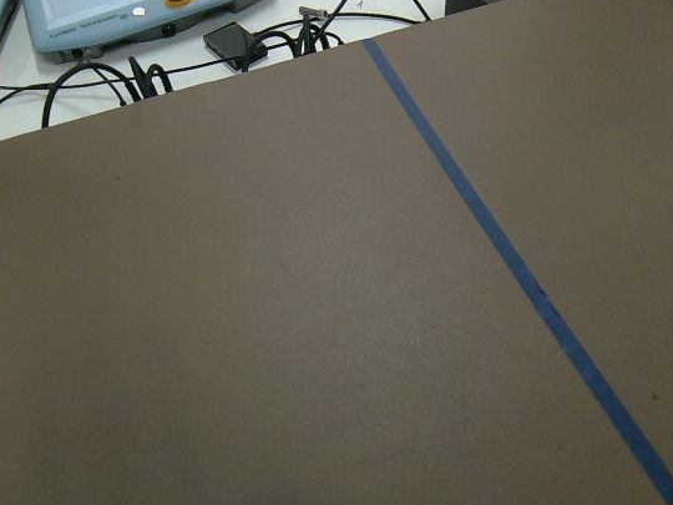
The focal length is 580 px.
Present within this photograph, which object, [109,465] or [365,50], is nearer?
[109,465]

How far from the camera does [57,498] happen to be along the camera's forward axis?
0.883ft

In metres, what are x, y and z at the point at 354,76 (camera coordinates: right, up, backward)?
(0.014, 0.137, -0.451)

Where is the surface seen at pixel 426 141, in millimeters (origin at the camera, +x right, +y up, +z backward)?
(63, 77, -401)

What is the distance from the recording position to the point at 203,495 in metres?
0.265

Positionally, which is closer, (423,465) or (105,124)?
(423,465)

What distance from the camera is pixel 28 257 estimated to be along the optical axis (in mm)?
363

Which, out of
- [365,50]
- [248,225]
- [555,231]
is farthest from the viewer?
[365,50]

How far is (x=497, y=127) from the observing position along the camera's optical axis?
0.403 metres

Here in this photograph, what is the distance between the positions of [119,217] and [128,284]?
0.190ft

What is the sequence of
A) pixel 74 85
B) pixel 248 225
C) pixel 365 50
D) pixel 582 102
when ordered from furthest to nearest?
1. pixel 74 85
2. pixel 365 50
3. pixel 582 102
4. pixel 248 225

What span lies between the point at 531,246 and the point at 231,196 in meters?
0.193

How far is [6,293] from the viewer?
0.346m

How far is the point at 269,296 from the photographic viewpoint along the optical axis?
0.332m

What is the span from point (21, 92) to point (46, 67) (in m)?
0.046

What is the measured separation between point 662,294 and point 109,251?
12.75 inches

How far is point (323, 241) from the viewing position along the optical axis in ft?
1.160

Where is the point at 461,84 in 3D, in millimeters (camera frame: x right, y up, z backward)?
(94, 126, -436)

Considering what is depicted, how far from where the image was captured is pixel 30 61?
2.249 feet

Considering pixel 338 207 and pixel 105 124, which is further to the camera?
pixel 105 124

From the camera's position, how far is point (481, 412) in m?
0.281

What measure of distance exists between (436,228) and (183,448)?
0.190 metres

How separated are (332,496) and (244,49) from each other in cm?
52.3
